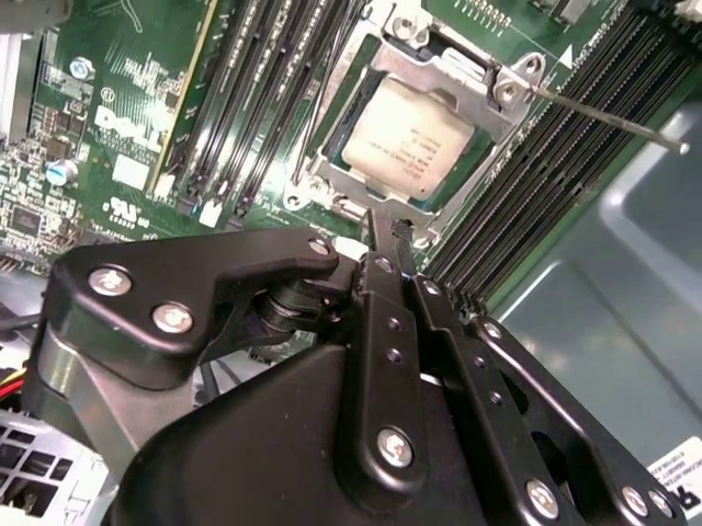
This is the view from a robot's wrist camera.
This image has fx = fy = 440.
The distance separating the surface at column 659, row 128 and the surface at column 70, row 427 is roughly 224 millimeters.
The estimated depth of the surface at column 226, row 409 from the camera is 64 millimeters.
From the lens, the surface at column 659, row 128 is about 180 millimeters away.
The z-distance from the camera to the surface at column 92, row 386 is 65 millimeters.
